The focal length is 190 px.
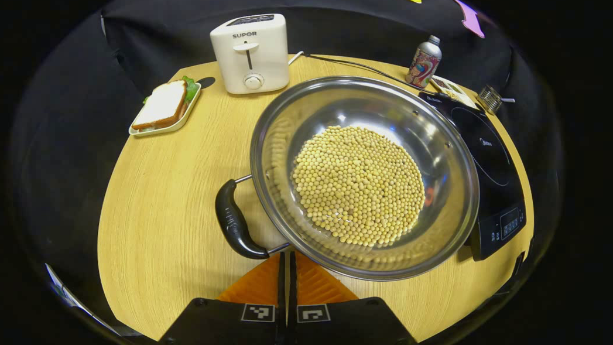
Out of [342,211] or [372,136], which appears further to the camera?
[372,136]

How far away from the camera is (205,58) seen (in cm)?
41.4

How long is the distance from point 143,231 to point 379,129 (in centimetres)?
37.6

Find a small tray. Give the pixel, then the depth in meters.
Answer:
[171,128], 0.245 meters

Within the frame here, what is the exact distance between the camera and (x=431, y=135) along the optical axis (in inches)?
8.78

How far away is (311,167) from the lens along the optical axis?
231 millimetres

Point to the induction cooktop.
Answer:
[490, 168]

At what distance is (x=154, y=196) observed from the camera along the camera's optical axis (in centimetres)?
19.6

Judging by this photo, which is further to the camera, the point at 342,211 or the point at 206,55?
the point at 206,55

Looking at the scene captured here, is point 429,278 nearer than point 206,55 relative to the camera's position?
Yes

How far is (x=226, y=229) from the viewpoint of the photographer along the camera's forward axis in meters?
0.146

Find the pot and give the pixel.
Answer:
[365,177]

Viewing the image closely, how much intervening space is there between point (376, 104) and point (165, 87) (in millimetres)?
399

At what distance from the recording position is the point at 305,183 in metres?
0.220

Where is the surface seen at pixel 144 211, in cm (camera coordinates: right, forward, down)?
(-22.3, 18.2, 6.1)

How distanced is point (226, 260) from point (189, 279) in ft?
0.188

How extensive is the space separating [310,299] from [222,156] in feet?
0.728

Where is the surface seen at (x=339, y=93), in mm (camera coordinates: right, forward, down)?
(47, 235, -123)

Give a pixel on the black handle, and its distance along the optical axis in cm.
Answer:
(235, 227), 14.8 cm

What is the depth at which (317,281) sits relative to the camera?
10.1cm

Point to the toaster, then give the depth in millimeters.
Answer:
[251,51], 218 millimeters

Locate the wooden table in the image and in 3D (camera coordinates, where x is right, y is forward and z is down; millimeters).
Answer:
(165, 209), at (-182, 189, 55)

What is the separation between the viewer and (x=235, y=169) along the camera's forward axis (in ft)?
0.752
